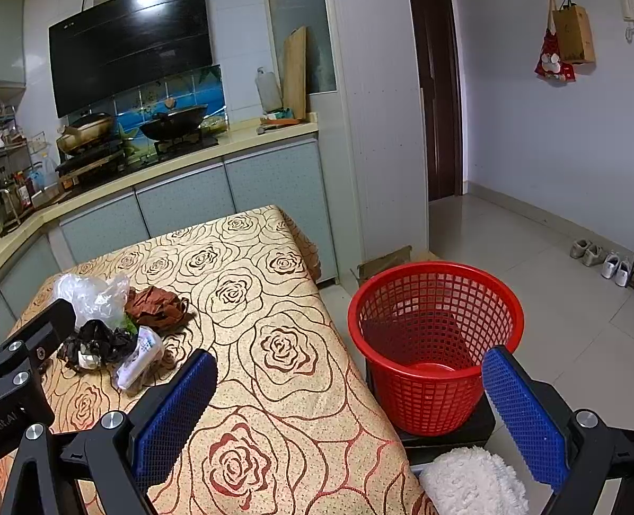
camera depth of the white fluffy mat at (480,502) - 24.1 cm
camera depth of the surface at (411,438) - 38.9 cm
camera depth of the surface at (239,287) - 45.8 cm
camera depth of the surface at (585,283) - 120.9 cm
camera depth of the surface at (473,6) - 157.5 cm
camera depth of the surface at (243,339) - 36.1 cm
